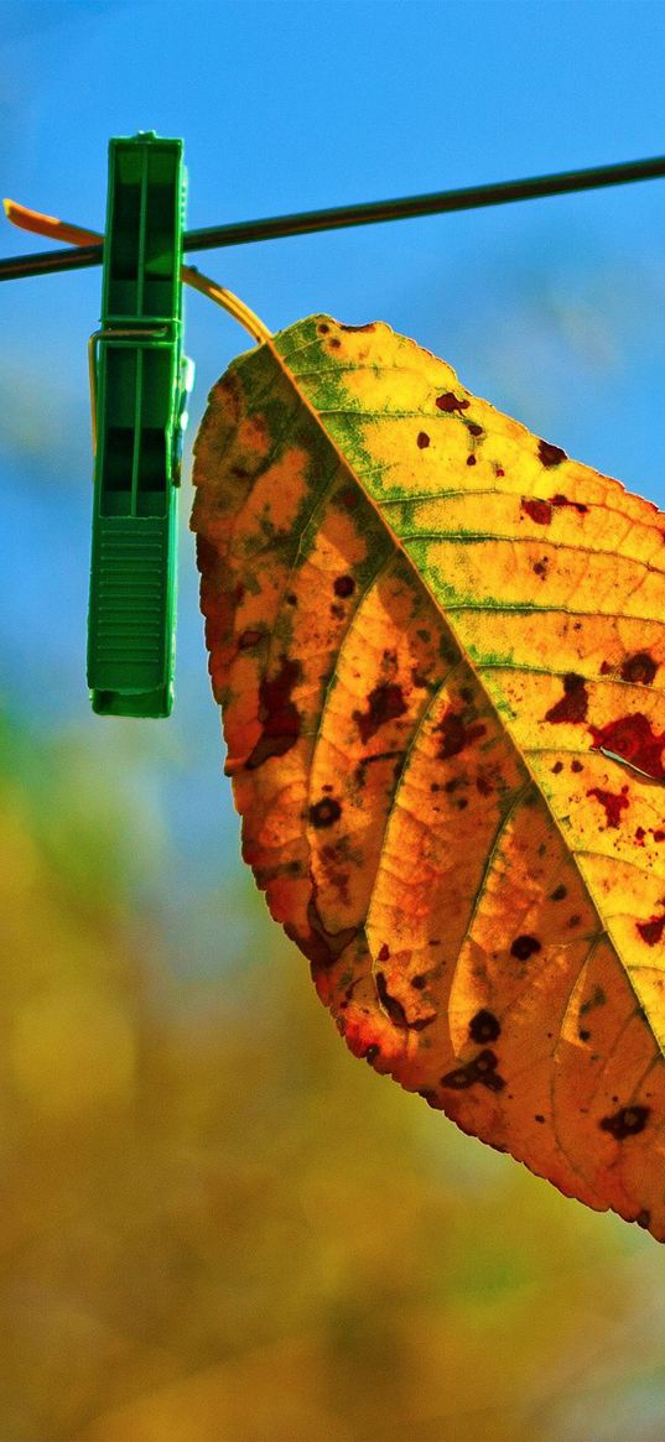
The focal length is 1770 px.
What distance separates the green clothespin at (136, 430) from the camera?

21.9 cm

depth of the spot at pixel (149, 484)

21.9 cm

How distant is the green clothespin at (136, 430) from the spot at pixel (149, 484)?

0.7 cm

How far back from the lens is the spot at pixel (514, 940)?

20.3 cm

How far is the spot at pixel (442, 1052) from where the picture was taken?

20.3 cm

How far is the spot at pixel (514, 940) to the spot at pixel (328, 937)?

2.1 cm

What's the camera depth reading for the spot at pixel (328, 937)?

20.5 cm

